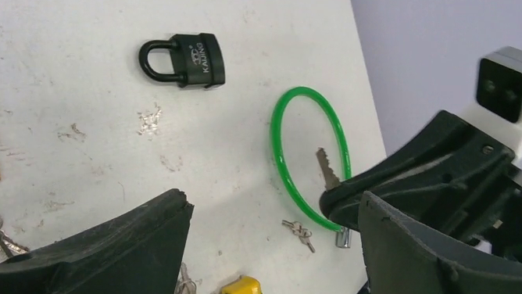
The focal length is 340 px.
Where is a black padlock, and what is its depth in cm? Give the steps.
Pixel: (195, 54)
Edge pixels: (140, 64), (222, 59)
Apparent size = sqrt((222 - 140)^2 + (64 - 59)^2) = 82 px
Physical size: about 8.6 cm
Distance from the camera = focal length * physical size / apparent size = 340 * 8.6 / 82 = 35.7 cm
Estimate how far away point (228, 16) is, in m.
0.425
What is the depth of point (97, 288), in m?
0.078
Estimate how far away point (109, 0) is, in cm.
31.1
